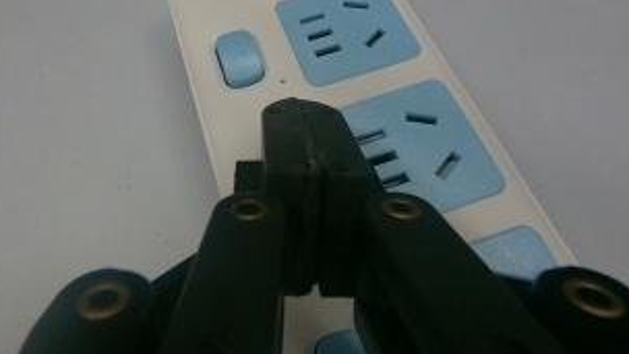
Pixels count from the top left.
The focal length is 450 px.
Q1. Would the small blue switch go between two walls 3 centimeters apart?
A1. Yes.

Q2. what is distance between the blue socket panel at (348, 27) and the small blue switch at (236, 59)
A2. Close to 3.4 centimeters.

